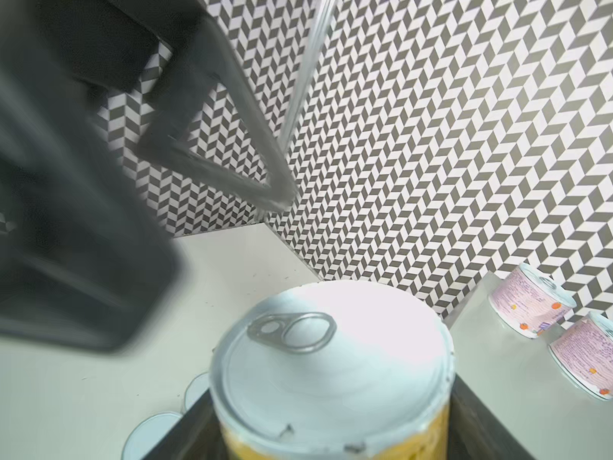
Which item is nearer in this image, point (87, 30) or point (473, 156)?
point (87, 30)

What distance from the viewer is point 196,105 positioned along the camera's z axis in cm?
12.4

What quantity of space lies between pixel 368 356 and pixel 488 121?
0.622 metres

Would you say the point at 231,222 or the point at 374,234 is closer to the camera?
the point at 374,234

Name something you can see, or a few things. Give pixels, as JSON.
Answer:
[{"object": "orange-yellow can", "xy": [331, 358]}]

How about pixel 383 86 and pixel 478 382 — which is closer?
pixel 478 382

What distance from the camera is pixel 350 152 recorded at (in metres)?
0.730

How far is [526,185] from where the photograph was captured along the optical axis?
1.572ft

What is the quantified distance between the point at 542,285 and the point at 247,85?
0.362 m

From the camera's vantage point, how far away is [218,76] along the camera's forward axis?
0.117 meters

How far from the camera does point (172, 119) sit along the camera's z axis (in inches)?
4.91

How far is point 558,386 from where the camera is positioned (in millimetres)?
232

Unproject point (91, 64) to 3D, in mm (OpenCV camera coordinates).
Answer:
(-82, -59, 112)

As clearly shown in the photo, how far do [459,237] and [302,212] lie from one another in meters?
0.486

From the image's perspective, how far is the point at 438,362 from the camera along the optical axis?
0.064 meters

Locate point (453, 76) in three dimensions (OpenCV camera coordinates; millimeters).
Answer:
(321, -314, 542)

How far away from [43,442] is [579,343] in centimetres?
66.6

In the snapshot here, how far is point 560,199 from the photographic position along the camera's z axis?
44.7 centimetres
